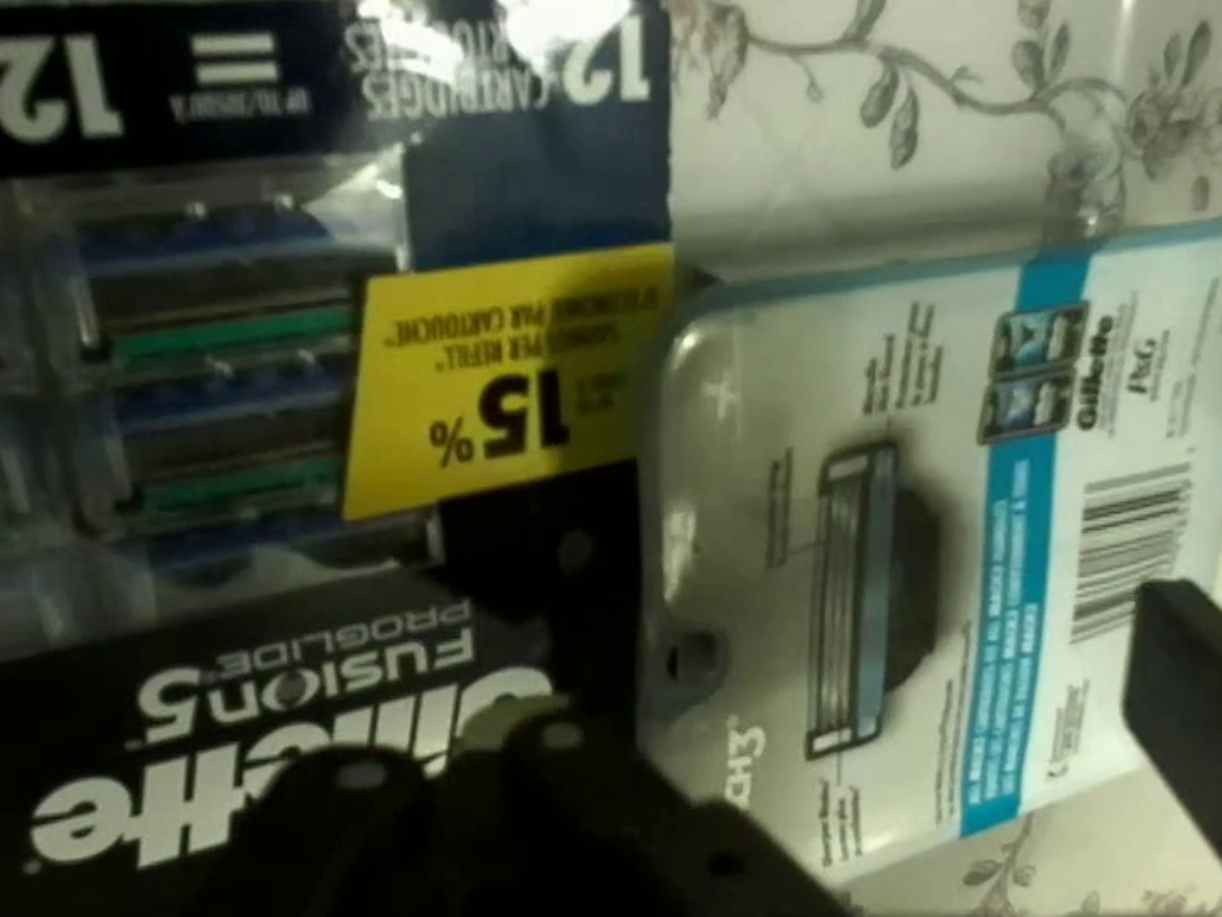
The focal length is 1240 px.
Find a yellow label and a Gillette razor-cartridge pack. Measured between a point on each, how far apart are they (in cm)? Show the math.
Yellow label: at (508, 340), depth ≈ 15.6 cm
Gillette razor-cartridge pack: at (944, 438), depth ≈ 16.5 cm
Gap in the image plane ≈ 5.8 cm
Depth gap = 16.5 − 15.6 = 0.9 cm
Distance = √(gap in the image plane² + depth gap²) = √(5.8² + 0.9²) = 5.9 cm
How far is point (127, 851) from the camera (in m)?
0.158
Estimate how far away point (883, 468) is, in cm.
16.1
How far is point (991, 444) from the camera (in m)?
0.170
